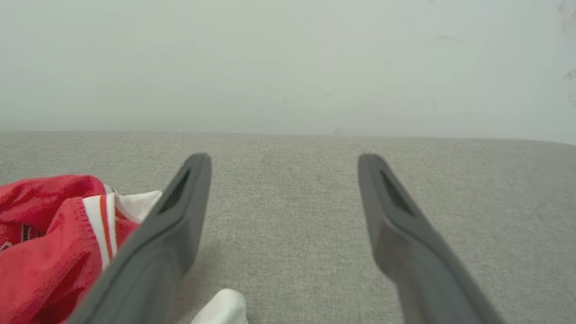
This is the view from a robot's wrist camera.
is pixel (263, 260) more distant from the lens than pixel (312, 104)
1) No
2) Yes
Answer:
1)
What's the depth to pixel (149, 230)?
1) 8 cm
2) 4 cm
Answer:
1)
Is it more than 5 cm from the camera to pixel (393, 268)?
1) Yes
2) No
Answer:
1)
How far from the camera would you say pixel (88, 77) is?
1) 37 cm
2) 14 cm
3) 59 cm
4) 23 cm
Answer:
3)
